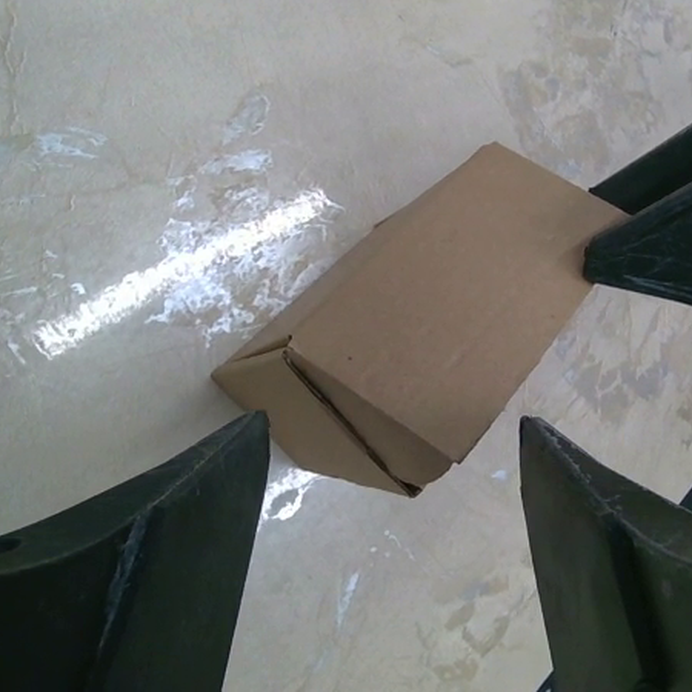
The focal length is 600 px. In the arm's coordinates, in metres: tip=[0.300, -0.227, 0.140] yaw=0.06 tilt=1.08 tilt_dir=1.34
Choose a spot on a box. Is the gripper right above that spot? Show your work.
Box: pixel (386, 369)
Where the gripper would land: (366, 426)
Gap right in the image ≈ 0.003 m
Gap up in the image ≈ 0.015 m
Image right, in the arm's axes = (cos(yaw), sin(yaw)) = (cos(0.06), sin(0.06)) = (0.998, 0.060)
Image up, in the arm's axes = (-sin(yaw), cos(yaw)) = (-0.060, 0.998)
Move = gap right * image right + gap up * image up = 0.003 * (0.998, 0.060) + 0.015 * (-0.060, 0.998) = (0.002, 0.015) m
Goal = tip + move = (0.300, -0.227) + (0.002, 0.015) = (0.302, -0.212) m
Distance to move = sqrt(0.002^2 + 0.015^2) = 0.015 m
Lined up (within 0.02 m)? 0.015 < 0.02, so yes
